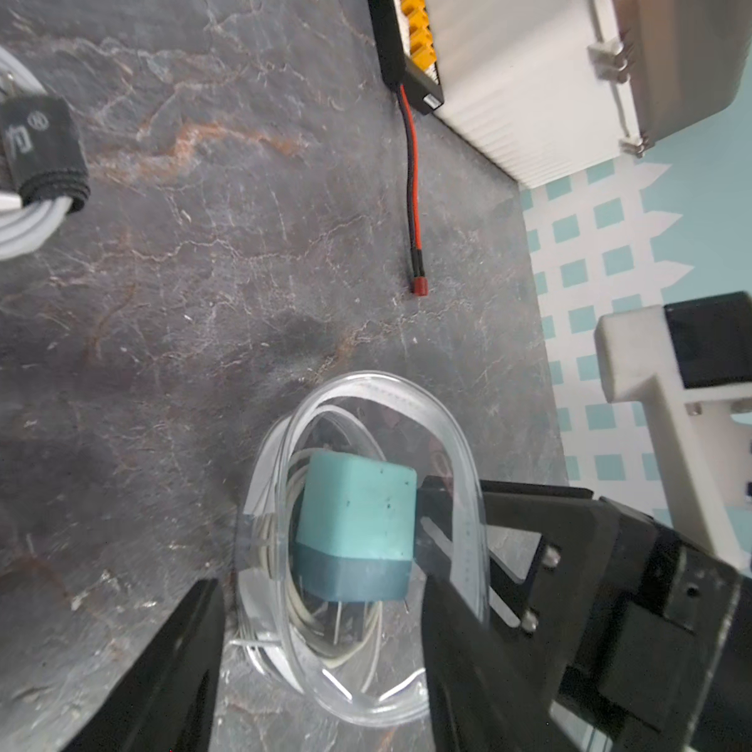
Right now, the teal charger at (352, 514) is 5.2 cm from the gripper tips.
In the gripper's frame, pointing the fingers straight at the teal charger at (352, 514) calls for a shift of 1.2 cm to the right and 2.1 cm down.
